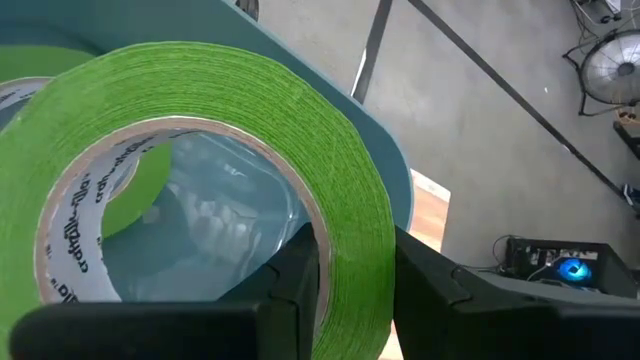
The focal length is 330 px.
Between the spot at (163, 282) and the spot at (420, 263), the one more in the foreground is the spot at (420, 263).
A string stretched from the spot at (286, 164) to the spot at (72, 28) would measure 20.4 cm.
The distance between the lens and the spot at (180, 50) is 8.5 cm.
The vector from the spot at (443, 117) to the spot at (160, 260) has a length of 174.0 cm.
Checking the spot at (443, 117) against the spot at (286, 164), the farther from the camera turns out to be the spot at (443, 117).
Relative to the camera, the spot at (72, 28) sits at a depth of 20.0 cm.
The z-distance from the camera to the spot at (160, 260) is 22.9 cm.
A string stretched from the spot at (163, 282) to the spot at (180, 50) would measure 19.2 cm.
